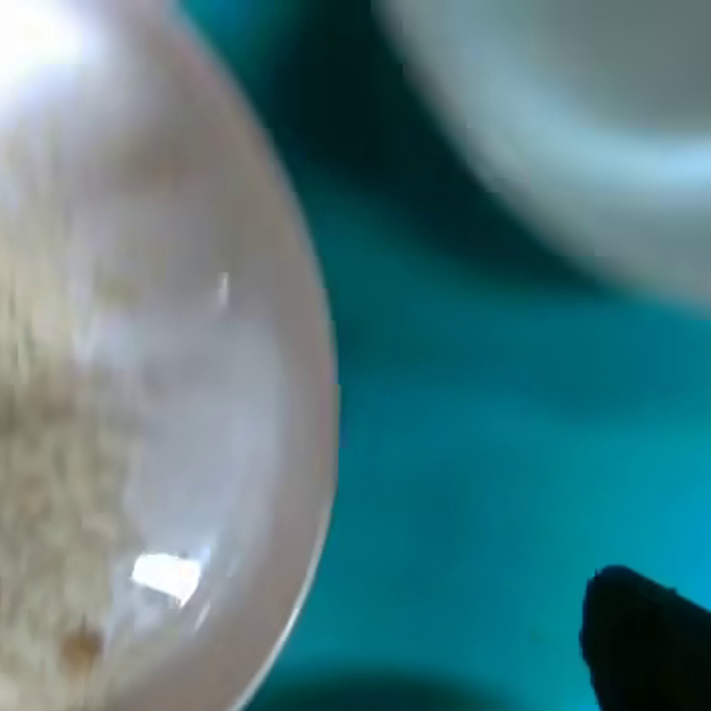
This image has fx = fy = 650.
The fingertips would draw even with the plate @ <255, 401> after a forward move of 3.8 centimetres.
